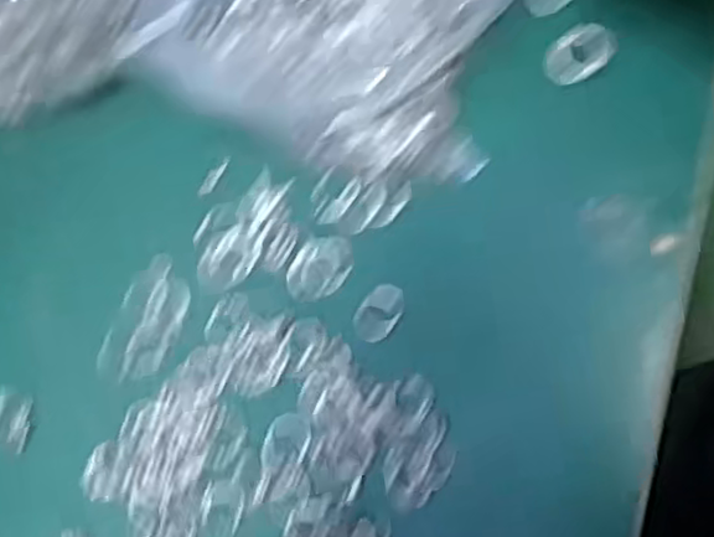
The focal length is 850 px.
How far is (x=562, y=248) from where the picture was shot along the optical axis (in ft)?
1.356

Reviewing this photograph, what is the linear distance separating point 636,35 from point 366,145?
5.38 inches

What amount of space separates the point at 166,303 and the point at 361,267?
0.341ft

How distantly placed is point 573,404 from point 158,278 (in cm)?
22.1

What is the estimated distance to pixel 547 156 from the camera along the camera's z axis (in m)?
0.414

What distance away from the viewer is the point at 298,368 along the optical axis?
419 mm

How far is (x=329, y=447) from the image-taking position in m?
0.406

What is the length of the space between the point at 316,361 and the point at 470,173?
120 millimetres

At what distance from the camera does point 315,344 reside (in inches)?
16.49

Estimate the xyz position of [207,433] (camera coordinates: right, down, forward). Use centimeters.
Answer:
(-7.5, 8.3, 42.4)

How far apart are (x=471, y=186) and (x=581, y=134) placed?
5.8cm

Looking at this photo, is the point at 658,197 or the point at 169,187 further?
the point at 169,187

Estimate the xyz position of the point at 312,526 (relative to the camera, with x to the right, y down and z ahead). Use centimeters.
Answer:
(-2.1, 12.6, 40.7)

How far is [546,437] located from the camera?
0.414 m

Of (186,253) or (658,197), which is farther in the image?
(186,253)

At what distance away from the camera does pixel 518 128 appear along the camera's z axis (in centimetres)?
41.6

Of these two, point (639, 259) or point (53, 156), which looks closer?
point (639, 259)

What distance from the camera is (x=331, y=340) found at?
1.373ft

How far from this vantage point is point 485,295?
423mm

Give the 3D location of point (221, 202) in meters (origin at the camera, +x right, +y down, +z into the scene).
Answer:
(-0.070, -0.033, 0.440)

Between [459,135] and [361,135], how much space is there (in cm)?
5.1
